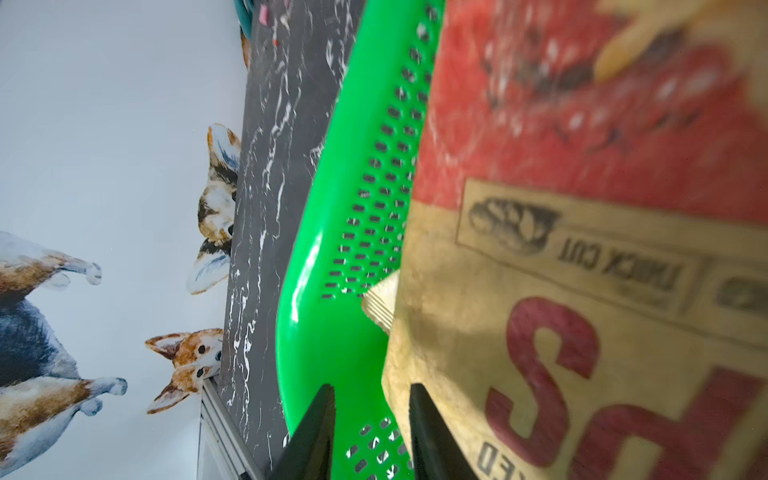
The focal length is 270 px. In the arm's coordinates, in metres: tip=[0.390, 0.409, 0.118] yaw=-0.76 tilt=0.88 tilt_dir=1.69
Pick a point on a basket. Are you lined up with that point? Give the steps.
Basket: at (332, 344)
Where the gripper would land if it went straight down: (413, 375)
Error right in the picture: about -0.067 m
Error up in the picture: about -0.003 m
Picture right, in the arm's axes = (cos(yaw), sin(yaw)) = (cos(-0.76), sin(-0.76)) = (0.725, -0.689)
Picture up, in the arm's axes = (-sin(yaw), cos(yaw)) = (0.689, 0.725)
Move = error right * picture right + error up * picture up = -0.067 * (0.725, -0.689) + (-0.003) * (0.689, 0.725) = (-0.051, 0.044) m
Goal = tip + move = (0.390, 0.409) + (-0.051, 0.044) = (0.339, 0.453) m
Distance to move = sqrt((-0.051)^2 + 0.044^2) = 0.067 m
Lined up (within 0.02 m)? 0.067 >= 0.02, so no
